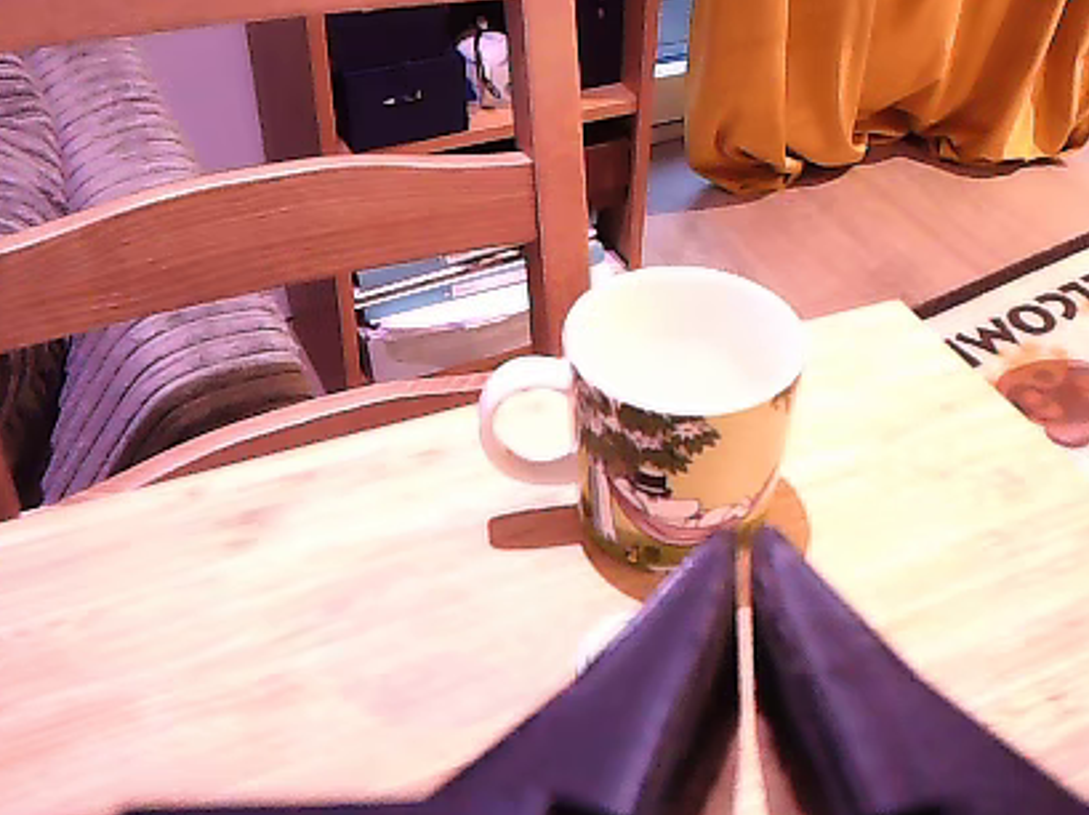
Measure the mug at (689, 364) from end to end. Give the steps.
Real size ≈ 10.0 cm
Edge pixels: (580, 507), (752, 282)
Size in the image = √((752 - 580)² + (507 - 282)²) = 283 px
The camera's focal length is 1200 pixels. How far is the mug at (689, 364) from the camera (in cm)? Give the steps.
Depth = focal length × real size / size in the image = 1200 × 10.0 / 283 = 42.4 cm
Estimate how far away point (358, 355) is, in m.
1.43
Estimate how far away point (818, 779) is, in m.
0.08
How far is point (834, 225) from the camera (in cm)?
202.3
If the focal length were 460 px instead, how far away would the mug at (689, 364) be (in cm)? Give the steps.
Depth = focal length × real size / size in the image = 460 × 10.0 / 283 = 16.3 cm
